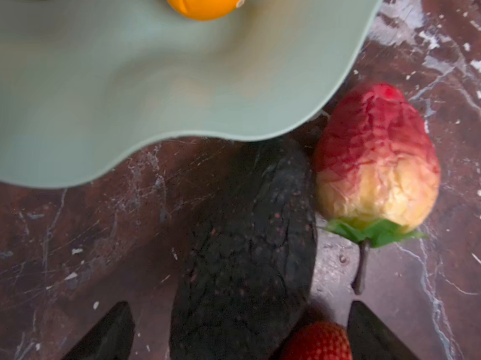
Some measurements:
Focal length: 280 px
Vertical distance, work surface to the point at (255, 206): 4.1 centimeters.
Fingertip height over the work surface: 4.8 centimeters.
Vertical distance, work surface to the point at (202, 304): 4.5 centimeters.
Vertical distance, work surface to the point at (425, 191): 4.7 centimeters.
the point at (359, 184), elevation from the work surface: 4.4 centimeters.
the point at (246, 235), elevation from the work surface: 4.5 centimeters.
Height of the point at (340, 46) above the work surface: 6.3 centimeters.
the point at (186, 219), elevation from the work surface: 0.0 centimeters.
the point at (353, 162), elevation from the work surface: 4.1 centimeters.
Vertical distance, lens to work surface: 14.3 centimeters.
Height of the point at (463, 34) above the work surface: 0.0 centimeters.
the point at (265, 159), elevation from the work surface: 3.2 centimeters.
